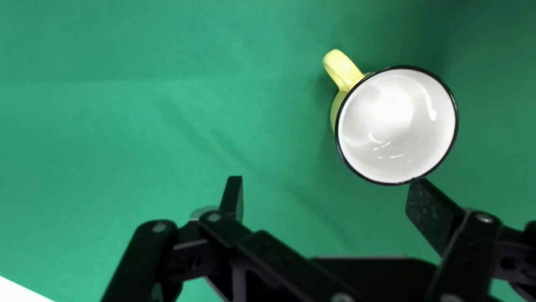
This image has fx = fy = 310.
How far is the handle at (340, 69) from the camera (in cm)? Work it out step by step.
Actual span ~ 2.4 cm
Edge pixels: (331, 78), (351, 60)
Span in pixels = sqrt((351 - 331)**2 + (78 - 60)**2) = 27 px
Distance from the camera = focal length * actual span / span in pixels = 310 * 2.4 / 27 = 27.6 cm
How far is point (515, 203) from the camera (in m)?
0.34
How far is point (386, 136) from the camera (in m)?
0.32
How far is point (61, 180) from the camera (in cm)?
37.9
